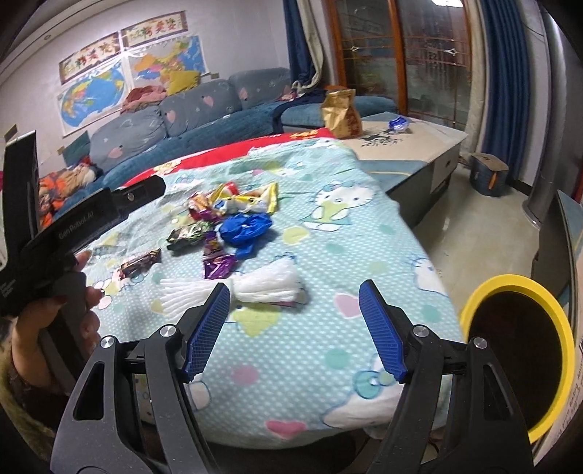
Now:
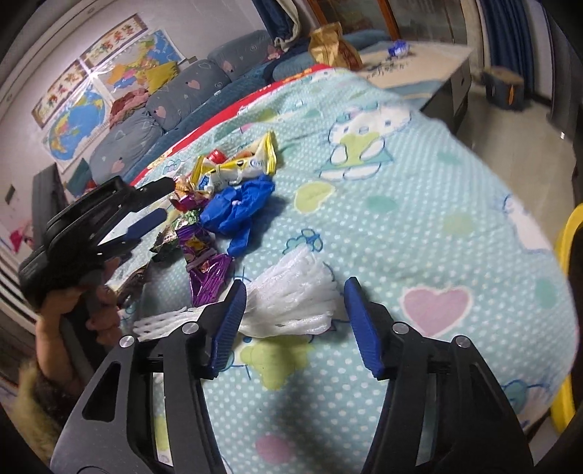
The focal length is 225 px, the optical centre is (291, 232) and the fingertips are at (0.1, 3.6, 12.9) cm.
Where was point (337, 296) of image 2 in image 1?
[299, 287]
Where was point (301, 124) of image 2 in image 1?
[298, 184]
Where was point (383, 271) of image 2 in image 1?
[326, 281]
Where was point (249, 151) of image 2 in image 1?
[258, 192]
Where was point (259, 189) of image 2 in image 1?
[263, 221]
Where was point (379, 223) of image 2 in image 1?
[331, 258]
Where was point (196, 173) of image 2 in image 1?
[215, 196]
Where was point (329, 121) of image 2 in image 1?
[317, 187]
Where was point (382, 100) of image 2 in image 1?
[358, 180]
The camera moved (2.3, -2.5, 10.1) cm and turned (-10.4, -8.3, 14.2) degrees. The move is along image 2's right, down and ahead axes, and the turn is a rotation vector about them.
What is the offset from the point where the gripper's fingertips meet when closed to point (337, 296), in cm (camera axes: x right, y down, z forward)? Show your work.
In image 1: (299, 287)
Lens distortion: small
With the camera's turn undone = (299, 287) rotated by (10.4, 8.3, -14.2) degrees = (339, 238)
Shift in y = 238 - 296 = -58 px
Pixels from centre = 238 - 232 = 6 px
Depth = (focal length × move down - pixels from centre × move ahead) / shift = (225 × (-2.5) - 6 × 10.1) / (-58) = (-562.5 - 60.6) / (-58) = -623.1 / (-58) = 10.7 cm
Right of the camera ≈ 2.3 cm
Down from the camera ≈ 3.2 cm
Offset = (right, down, depth) - fingertips = (2.3, 3.2, 10.7) - (0.1, 3.6, 12.9) = (2.2, -0.4, -2.2) cm
Between the fingers? maybe
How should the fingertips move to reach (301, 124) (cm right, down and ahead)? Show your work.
In image 1: (298, 184)
Lens distortion: too large to triangulate
Estimated depth ≈ 24.3 cm
Right of the camera ≈ 1.2 cm
Down from the camera ≈ -12.6 cm
Offset = (right, down, depth) - fingertips = (1.2, -12.6, 24.3) - (0.1, 3.6, 12.9) = (1.1, -16.2, 11.4) cm
Between the fingers? no
